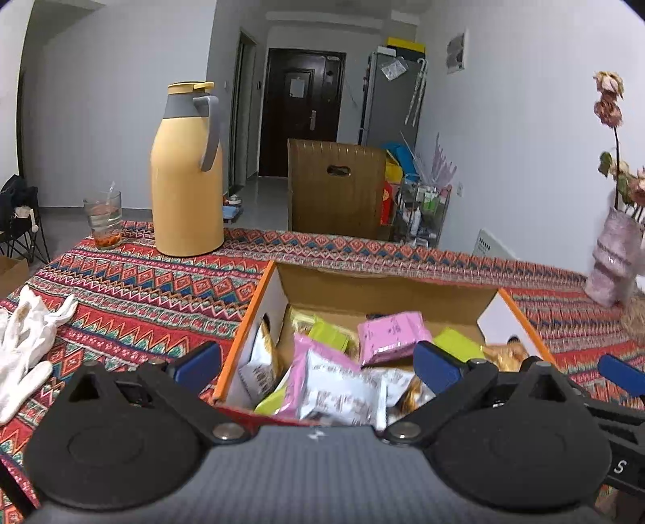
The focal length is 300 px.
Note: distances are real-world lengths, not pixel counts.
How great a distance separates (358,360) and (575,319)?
1.591ft

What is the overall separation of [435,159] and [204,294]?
2275 millimetres

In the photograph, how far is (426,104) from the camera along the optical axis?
2.391 m

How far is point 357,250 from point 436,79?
7.829ft

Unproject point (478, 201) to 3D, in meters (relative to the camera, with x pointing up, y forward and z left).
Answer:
(0.381, 1.502, -0.906)

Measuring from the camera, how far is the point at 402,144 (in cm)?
271.0

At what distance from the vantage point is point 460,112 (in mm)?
1693

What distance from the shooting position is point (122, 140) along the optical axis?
2285mm

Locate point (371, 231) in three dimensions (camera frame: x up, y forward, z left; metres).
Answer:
(0.153, 1.215, -0.216)

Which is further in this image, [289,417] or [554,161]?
[554,161]

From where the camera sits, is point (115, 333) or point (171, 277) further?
point (171, 277)

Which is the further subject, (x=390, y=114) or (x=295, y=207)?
(x=390, y=114)

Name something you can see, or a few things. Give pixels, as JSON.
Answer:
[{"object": "glass", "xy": [103, 220]}]

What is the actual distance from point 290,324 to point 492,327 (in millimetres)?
279

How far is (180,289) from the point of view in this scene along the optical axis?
1.363ft

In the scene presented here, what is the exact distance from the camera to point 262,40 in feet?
10.899

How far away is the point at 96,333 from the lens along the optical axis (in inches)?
11.93

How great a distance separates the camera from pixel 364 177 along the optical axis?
3.693 ft
